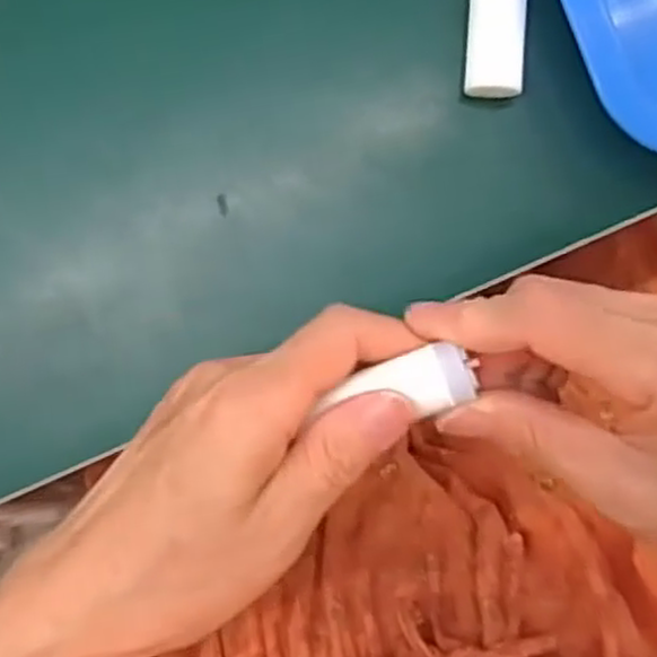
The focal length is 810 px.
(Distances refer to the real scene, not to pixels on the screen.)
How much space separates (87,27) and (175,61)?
1.56 inches

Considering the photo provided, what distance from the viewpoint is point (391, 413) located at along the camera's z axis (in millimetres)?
249

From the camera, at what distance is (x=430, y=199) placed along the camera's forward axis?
0.322 meters

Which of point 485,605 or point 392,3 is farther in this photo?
point 485,605

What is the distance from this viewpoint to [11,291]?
1.041 feet

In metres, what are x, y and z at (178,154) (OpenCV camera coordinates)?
(-0.062, -0.072, 0.325)

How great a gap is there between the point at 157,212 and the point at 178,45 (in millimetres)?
72

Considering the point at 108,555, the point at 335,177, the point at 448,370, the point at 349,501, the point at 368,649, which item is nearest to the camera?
the point at 108,555

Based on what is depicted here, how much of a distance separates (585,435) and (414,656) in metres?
0.153

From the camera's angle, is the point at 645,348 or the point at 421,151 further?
the point at 421,151

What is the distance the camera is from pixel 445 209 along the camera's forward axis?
1.060 ft

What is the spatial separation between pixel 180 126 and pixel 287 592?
9.07 inches

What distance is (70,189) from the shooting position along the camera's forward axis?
1.059 ft

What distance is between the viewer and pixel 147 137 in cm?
32.5

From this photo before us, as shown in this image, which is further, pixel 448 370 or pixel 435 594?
pixel 435 594

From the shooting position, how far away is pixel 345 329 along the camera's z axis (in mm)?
257

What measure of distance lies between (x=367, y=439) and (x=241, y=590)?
0.055 meters

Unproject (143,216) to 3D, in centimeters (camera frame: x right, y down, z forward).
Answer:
(-7.6, -4.6, 32.4)

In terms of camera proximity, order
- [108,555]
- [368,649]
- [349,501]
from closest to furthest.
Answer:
1. [108,555]
2. [368,649]
3. [349,501]

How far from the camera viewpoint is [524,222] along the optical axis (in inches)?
12.74

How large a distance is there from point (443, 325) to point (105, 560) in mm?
121

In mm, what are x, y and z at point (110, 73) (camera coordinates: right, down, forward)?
(-91, -107, 324)

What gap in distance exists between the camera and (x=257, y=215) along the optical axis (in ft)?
1.041
